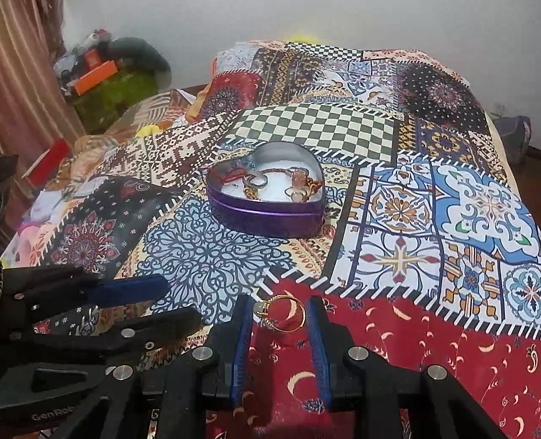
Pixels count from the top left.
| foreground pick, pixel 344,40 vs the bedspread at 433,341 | bedspread at 433,341 |
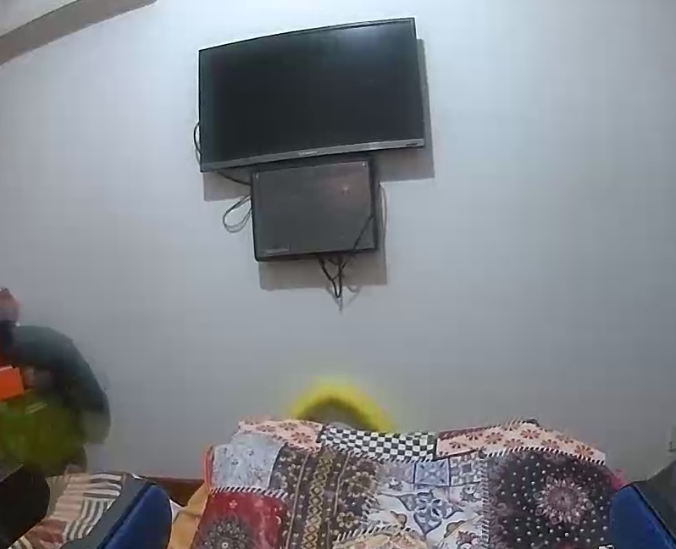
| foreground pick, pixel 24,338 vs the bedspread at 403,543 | bedspread at 403,543 |
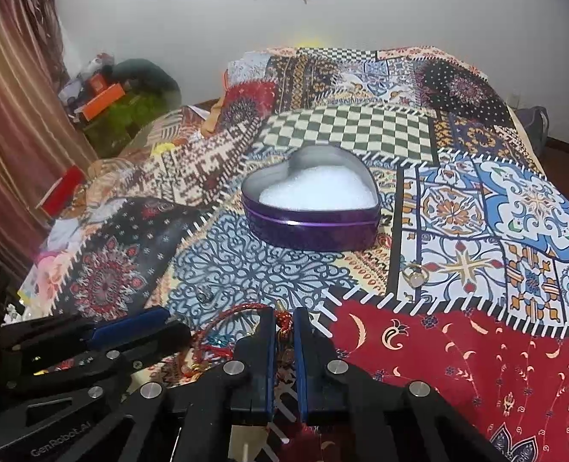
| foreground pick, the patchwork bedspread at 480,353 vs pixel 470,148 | patchwork bedspread at 480,353 |
